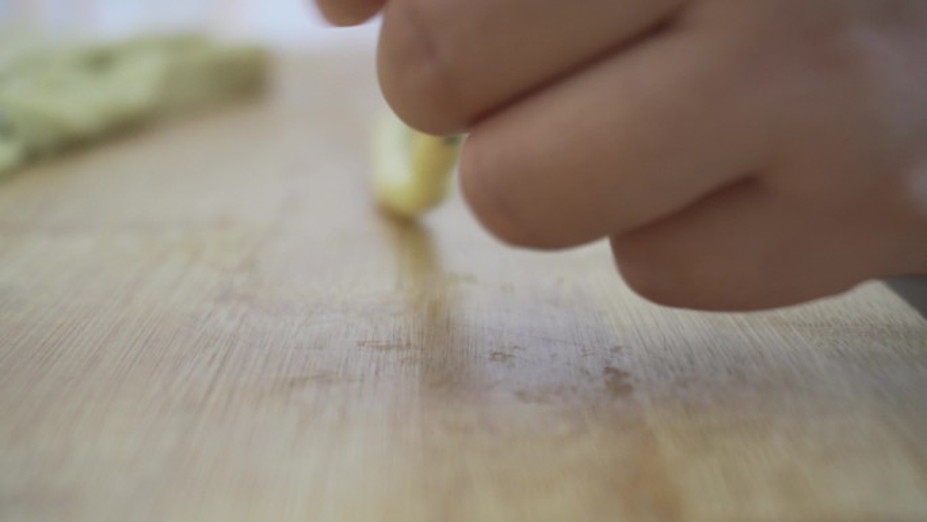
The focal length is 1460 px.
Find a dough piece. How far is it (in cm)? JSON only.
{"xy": [411, 167], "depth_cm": 28.1}
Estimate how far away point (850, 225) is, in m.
0.174
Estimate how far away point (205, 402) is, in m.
0.171
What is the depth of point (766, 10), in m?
0.165
